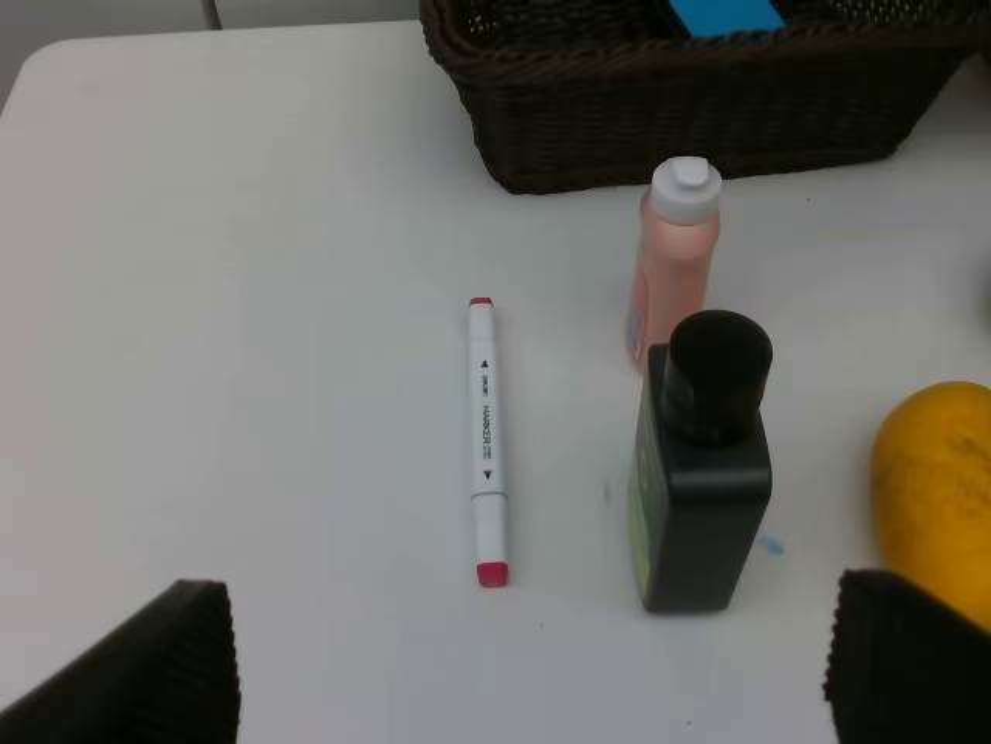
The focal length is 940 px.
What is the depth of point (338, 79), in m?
0.598
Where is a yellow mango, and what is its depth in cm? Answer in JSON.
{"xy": [939, 481], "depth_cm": 35.4}
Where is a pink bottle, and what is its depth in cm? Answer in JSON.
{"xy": [674, 256], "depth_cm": 38.7}
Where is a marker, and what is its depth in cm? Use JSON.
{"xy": [485, 442], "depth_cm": 41.5}
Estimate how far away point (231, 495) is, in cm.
41.9
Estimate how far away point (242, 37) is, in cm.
62.7
